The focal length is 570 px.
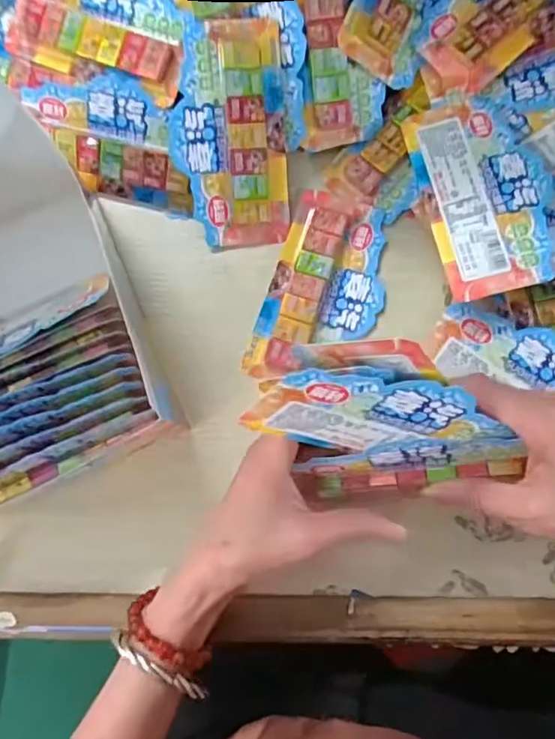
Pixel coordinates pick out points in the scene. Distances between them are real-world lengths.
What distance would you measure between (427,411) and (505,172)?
0.656 ft

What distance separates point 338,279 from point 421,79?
0.157m

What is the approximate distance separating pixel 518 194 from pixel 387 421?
197mm

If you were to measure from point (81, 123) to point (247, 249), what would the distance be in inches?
5.89

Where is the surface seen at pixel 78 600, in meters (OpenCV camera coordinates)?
(-0.135, 0.157, 0.388)

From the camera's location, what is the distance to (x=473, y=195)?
0.380 metres

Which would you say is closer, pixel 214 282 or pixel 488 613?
pixel 488 613

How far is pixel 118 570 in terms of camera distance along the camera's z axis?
0.397 meters

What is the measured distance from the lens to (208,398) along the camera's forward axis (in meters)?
0.410

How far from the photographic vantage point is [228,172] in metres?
0.403

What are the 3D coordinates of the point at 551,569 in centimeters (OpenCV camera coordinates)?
(17.8, 13.1, 37.2)

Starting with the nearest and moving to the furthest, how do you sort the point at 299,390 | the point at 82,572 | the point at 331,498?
the point at 299,390
the point at 331,498
the point at 82,572

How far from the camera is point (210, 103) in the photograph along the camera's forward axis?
39.3 cm

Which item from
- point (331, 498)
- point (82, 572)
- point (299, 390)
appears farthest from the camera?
point (82, 572)

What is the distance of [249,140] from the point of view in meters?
0.394

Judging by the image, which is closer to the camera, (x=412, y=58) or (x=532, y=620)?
(x=532, y=620)

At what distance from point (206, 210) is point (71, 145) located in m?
0.107

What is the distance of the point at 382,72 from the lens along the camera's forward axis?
0.402 meters

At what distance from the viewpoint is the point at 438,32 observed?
1.310 ft

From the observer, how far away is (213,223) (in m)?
0.415

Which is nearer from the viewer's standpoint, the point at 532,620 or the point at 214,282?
the point at 532,620

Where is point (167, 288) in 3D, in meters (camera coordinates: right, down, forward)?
(-0.080, -0.059, 0.414)

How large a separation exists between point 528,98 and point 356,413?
27.6 centimetres
